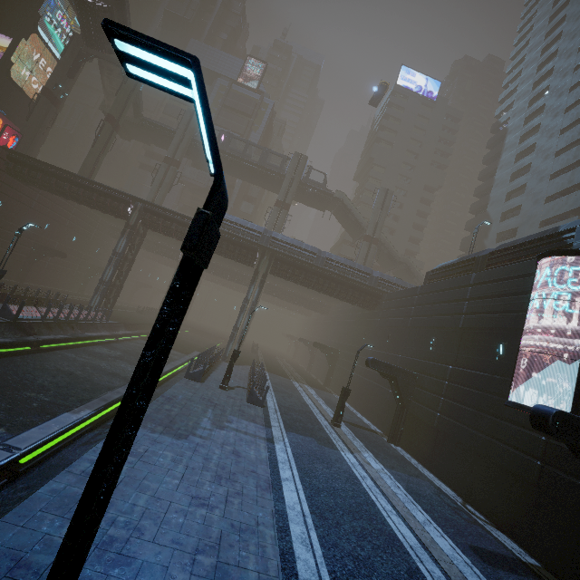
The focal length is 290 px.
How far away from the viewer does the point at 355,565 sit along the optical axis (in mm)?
6664

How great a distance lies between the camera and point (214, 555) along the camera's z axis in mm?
5574

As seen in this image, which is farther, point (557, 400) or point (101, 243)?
point (101, 243)

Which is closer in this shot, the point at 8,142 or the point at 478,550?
the point at 478,550

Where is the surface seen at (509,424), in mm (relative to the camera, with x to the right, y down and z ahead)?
(9467, 5797, 12492)

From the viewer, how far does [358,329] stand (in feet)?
114

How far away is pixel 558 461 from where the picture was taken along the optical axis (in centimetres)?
1026

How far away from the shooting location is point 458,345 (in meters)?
17.5

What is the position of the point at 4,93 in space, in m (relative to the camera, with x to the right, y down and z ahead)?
(-34.57, -23.72, 35.06)

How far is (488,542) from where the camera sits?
1009 cm

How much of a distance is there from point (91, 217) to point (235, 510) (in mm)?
47634

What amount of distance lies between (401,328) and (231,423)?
1732 cm

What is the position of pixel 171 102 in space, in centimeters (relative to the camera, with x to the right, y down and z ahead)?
(-2461, -3894, 6034)

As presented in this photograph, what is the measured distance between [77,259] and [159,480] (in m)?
46.1

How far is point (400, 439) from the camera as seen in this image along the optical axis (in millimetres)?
19094

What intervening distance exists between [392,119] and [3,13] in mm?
63392

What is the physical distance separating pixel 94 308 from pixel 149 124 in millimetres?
31893

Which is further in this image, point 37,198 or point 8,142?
point 8,142

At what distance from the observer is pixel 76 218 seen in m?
39.5

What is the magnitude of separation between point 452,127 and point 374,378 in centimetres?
6479

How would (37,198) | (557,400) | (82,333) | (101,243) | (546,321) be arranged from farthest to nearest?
(101,243) > (37,198) > (82,333) > (546,321) > (557,400)

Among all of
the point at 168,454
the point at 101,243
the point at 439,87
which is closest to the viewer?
the point at 168,454

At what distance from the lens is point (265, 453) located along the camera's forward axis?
1092cm
